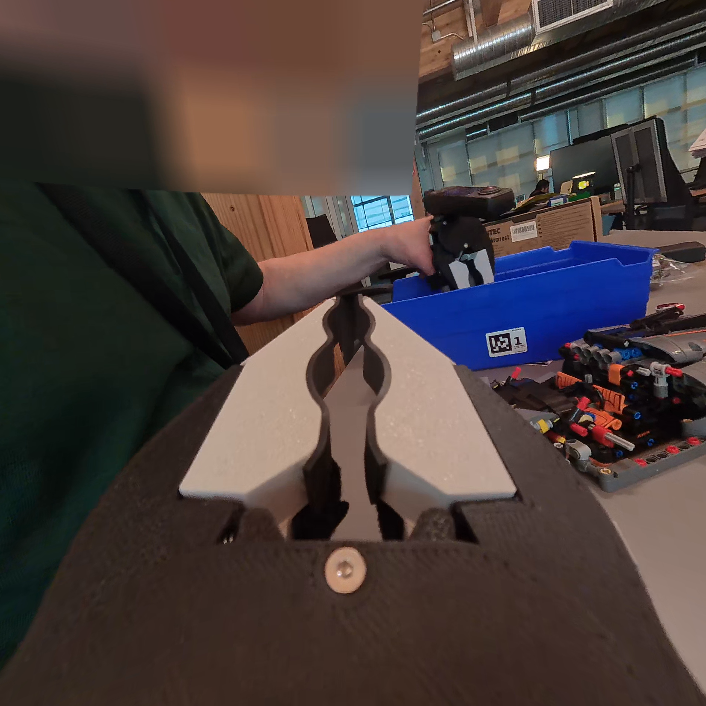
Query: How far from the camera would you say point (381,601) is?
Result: 4.9 centimeters
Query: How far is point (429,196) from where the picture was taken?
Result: 44.1 centimeters
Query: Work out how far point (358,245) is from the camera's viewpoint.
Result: 51.0 centimeters
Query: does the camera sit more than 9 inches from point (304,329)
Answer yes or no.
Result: no
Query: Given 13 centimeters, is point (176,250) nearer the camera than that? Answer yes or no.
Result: no
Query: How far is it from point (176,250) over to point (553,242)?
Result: 86.6 centimeters
